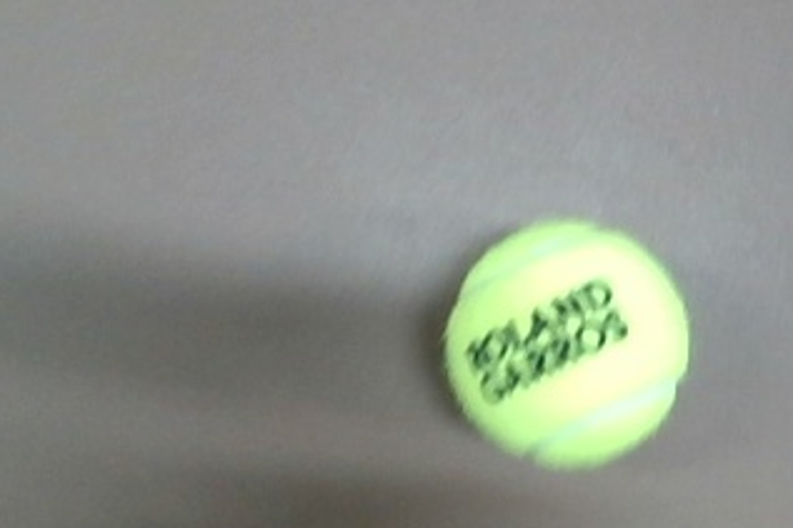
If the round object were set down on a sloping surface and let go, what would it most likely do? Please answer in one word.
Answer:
Roll
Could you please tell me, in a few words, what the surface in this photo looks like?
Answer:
A plain grey surface
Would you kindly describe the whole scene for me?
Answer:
A bright yellow-green tennis ball with dark lettering that appears to read "Roland Garros" rests on a plain grey background. It sits towards the lower right of the view, with a soft shadow stretching to its left. The image is a little blurry, and no other objects are apparent.
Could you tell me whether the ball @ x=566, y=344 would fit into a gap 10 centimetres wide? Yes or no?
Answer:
Yes
